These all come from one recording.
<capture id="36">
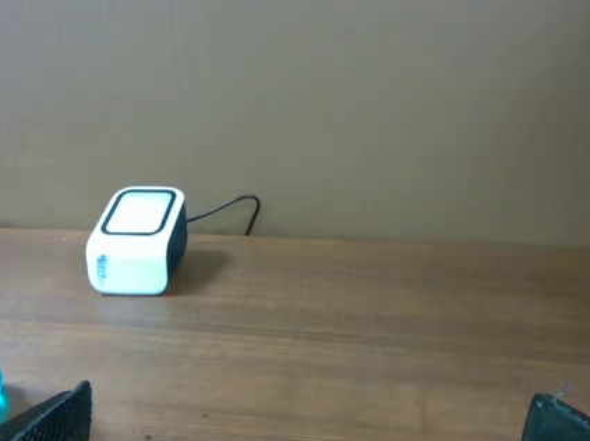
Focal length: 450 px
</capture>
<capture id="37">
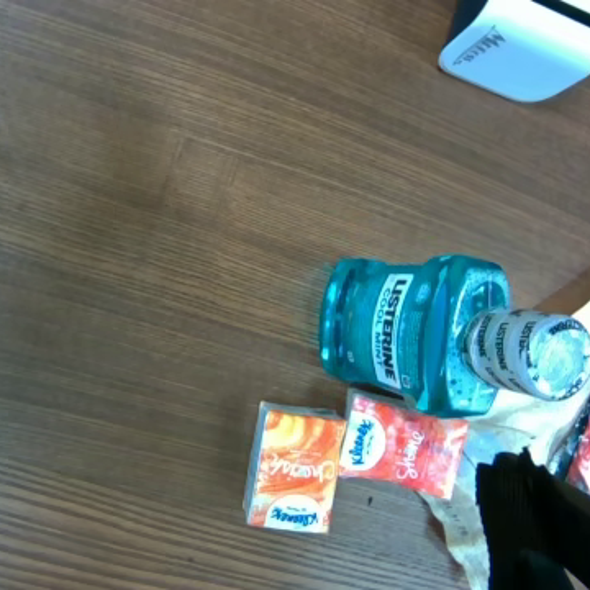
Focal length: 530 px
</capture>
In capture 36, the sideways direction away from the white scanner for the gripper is right.
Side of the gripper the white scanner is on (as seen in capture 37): right
